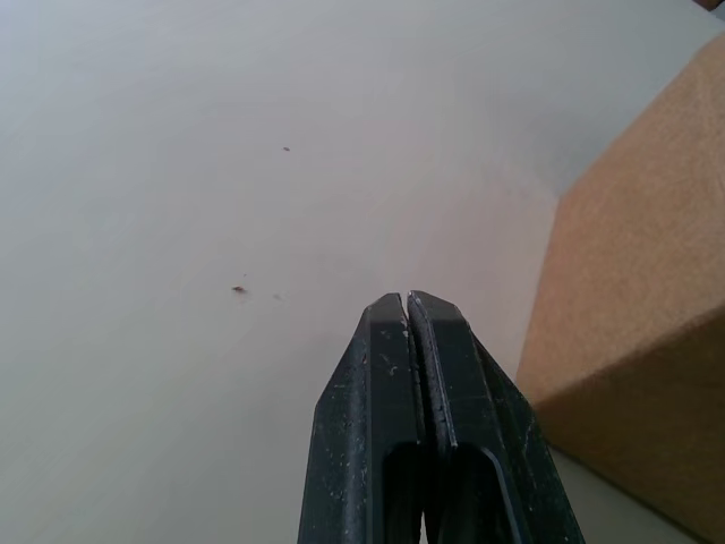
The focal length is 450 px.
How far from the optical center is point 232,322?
11.4 cm

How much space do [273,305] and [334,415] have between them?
0.193ft

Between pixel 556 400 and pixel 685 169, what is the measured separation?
62 millimetres

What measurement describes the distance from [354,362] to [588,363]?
0.055 metres

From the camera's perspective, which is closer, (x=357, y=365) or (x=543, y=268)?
(x=357, y=365)

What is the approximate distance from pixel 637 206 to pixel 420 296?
7.3cm

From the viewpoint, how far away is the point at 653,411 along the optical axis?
0.295ft

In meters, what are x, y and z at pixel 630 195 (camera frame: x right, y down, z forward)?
(0.074, -0.021, 0.124)

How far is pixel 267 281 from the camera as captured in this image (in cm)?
12.4

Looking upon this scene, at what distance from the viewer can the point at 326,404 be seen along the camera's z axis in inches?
2.65

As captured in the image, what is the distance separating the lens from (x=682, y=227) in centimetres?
9.0

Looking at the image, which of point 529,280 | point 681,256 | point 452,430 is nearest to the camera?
point 452,430

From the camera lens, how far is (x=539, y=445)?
0.199 feet

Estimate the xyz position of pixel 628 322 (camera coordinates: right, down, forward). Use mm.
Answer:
(54, 11, 90)

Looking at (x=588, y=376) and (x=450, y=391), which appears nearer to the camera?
(x=450, y=391)

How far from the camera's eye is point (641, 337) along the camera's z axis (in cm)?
8.3

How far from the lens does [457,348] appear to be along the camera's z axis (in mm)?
69

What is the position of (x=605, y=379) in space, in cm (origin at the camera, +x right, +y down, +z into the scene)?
(4.9, 2.2, 9.0)

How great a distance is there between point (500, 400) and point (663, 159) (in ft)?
0.303

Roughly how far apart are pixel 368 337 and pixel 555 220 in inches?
4.83

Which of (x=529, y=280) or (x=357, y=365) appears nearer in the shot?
(x=357, y=365)

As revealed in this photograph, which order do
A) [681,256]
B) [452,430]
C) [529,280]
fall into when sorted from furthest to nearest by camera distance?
1. [529,280]
2. [681,256]
3. [452,430]

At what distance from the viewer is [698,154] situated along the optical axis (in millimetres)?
101
